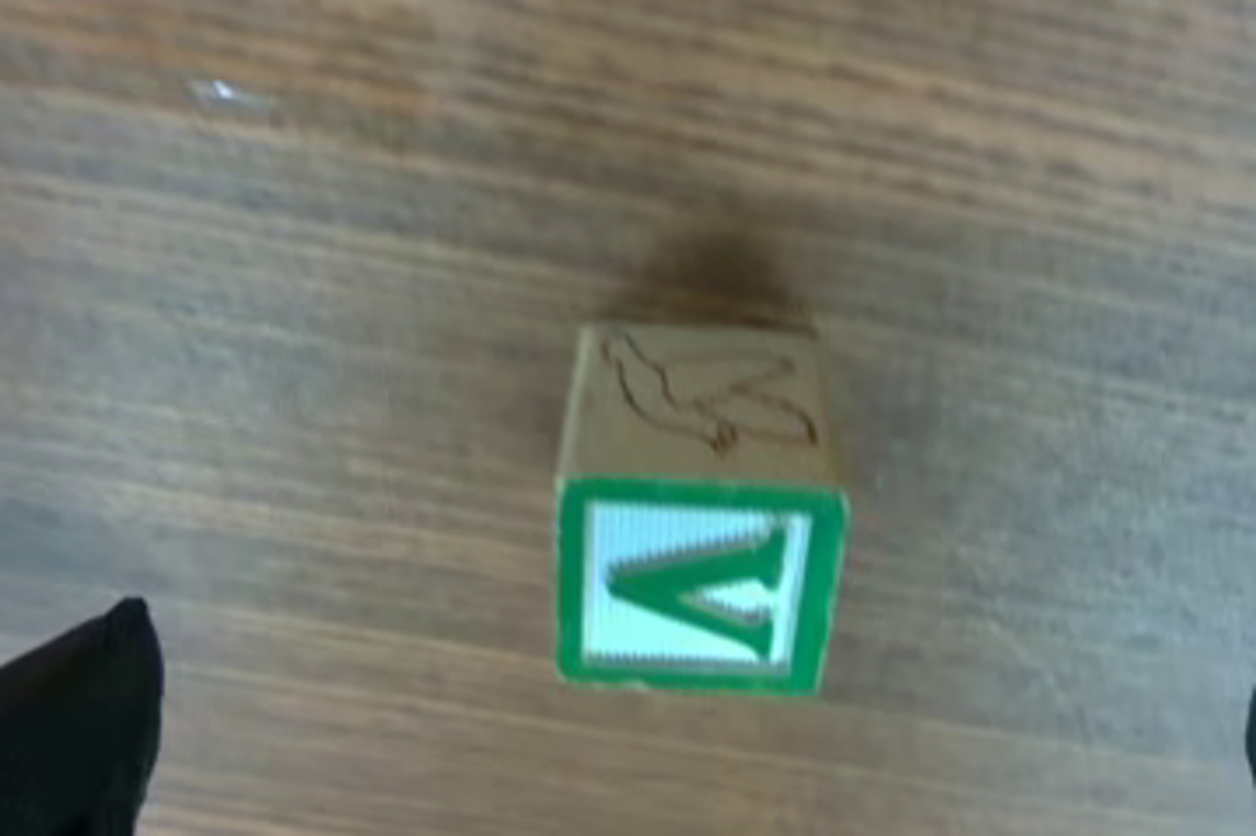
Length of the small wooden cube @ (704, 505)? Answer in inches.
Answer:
I'd guess 1.6in.
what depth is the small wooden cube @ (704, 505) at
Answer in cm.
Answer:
That's 11.4cm.
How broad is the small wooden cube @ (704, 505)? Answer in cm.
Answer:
Probably around 2.8cm.
